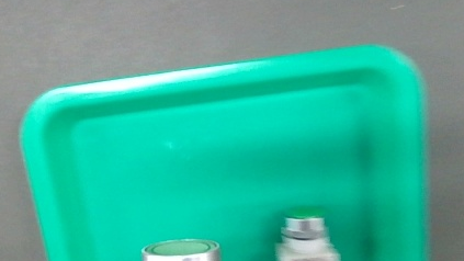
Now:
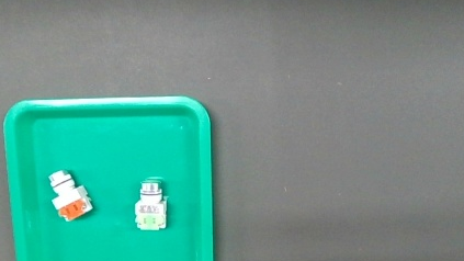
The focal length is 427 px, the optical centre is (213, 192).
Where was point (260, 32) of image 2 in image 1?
out of view
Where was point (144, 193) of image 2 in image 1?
[292, 236]
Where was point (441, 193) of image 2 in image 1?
out of view
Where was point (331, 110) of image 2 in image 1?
out of view
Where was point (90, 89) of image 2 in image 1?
[172, 54]
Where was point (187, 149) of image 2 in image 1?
[360, 146]
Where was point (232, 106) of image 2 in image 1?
[441, 57]
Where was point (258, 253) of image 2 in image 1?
out of view
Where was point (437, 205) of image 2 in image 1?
out of view
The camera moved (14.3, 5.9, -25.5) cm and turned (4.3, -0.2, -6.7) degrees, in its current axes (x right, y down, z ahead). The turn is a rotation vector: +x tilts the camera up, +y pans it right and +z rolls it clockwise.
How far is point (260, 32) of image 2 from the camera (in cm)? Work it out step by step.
In image 1: out of view, so can't triangulate
Depth ~ 53.4 cm
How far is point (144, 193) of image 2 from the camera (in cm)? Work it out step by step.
In image 1: (292, 236)
Lens distortion: small
With the camera's turn undone = (292, 236) rotated by (-4.3, 0.2, 6.7) degrees = (287, 278)
Shift in x = 287 - 144 = 143 px
Pixels from centre = 287 - 213 = 74 px
Depth = (focal length * move right - pixels from centre * move ahead) / shift = (427 * 14.3 - 74 * (-25.5)) / 143 = (6106.1 - (-1887)) / 143 = 7993.1 / 143 = 55.9 cm
